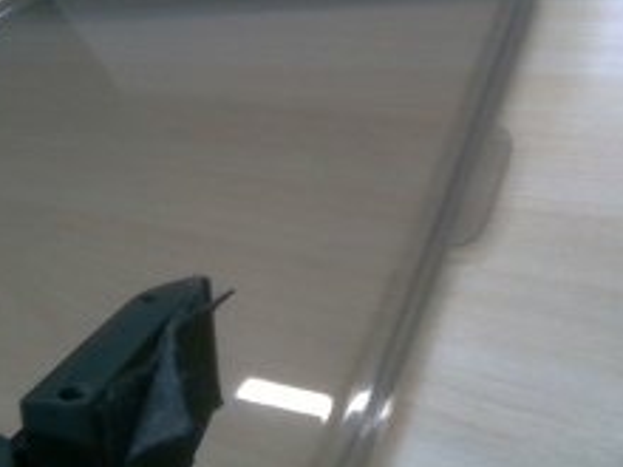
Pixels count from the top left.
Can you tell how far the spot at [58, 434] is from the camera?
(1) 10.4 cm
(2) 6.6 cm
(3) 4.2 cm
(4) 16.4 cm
(2)
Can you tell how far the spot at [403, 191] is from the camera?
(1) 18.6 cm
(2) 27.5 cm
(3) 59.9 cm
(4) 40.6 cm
(1)
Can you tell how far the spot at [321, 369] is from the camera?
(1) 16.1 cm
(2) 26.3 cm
(1)
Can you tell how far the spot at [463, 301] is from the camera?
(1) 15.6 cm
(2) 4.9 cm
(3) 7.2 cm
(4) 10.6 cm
(1)
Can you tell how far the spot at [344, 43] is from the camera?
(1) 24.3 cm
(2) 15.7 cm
(1)
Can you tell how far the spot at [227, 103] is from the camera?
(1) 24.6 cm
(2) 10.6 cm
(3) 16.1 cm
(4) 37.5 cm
(1)
